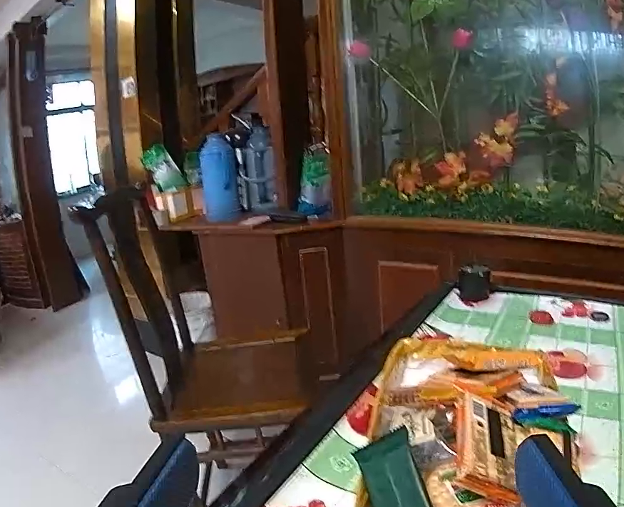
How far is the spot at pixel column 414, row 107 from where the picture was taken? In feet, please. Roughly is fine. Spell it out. five feet
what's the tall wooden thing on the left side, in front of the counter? It's a dark wooden chair with a curved back.
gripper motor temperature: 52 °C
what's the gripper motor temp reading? 52 °C
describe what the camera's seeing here An indoor room with a basket of packaged items on a table with a patterned cover, a wooden chair, a counter holding flasks and bags, and a glass-fronted display of plants and flowers.
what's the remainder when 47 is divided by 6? The remainder is 5.
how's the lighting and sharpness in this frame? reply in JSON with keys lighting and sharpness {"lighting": "indoor, with a bright window at the left", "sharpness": "slightly soft"}
